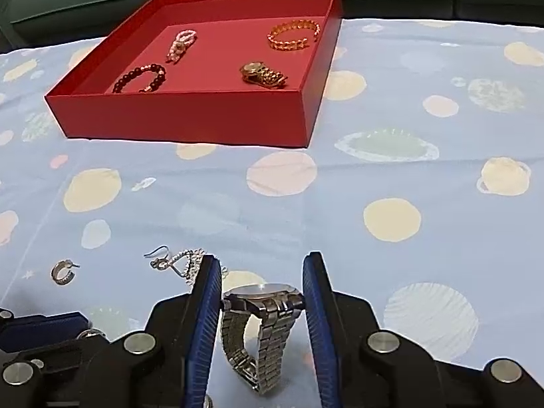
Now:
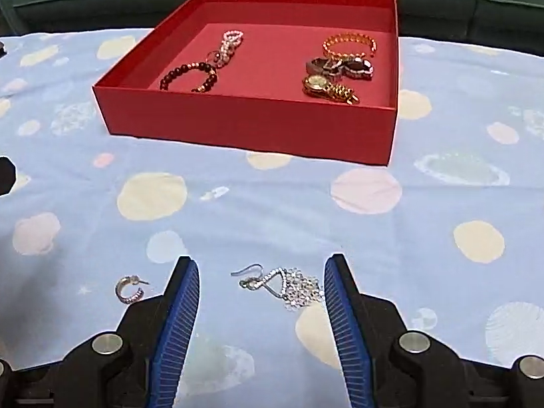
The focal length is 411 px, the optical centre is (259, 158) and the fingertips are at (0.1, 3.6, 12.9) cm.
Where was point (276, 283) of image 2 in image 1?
[181, 264]
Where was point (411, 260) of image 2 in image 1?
[314, 240]
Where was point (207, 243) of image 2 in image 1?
[129, 230]
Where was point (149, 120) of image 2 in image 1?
[99, 122]
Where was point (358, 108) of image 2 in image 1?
[281, 93]
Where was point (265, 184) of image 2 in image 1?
[189, 172]
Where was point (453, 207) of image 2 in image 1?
[370, 185]
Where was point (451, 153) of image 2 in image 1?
[378, 130]
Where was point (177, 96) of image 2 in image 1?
[123, 98]
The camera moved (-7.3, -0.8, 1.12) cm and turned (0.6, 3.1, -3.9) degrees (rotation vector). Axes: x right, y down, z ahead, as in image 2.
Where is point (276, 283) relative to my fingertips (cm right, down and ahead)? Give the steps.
Same point in image 1: (181, 264)
Lens distortion: small
Without the rotation = (181, 264) rotated by (-0.6, -3.1, 3.9) degrees = (150, 264)
Shift in x = 150 - 276 = -126 px
Pixels from centre = 150 - 259 = -109 px
Depth = (focal length * move right - pixels from centre * move ahead) / shift = (411 * (-7.3) - (-109) * 1.12) / (-126) = (-3000.3 - (-122.08)) / (-126) = -2878.22 / (-126) = 22.8 cm
Right of the camera: about 1.0 cm
Down from the camera: about 7.2 cm
From the fingertips = (right, down, depth) - fingertips = (1.0, 7.2, 22.8) - (0.1, 3.6, 12.9) = (0.9, 3.6, 9.9) cm
Between the fingers? no
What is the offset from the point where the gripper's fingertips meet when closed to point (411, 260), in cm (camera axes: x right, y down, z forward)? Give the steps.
Same point in image 1: (314, 240)
Lens distortion: too large to triangulate
Estimated depth: about 22.4 cm
Right of the camera: about 8.9 cm
Down from the camera: about 6.0 cm
From the fingertips = (right, down, depth) - fingertips = (8.9, 6.0, 22.4) - (0.1, 3.6, 12.9) = (8.8, 2.4, 9.5) cm
Between the fingers? no
